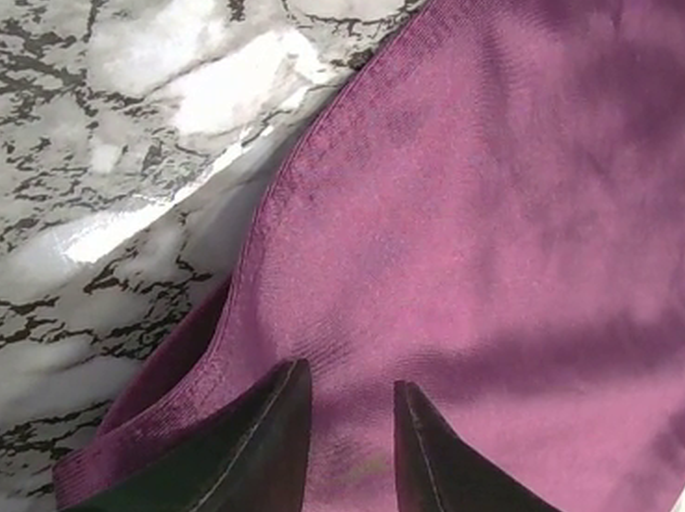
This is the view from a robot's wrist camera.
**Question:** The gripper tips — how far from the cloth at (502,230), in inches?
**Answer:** 2.8 in.

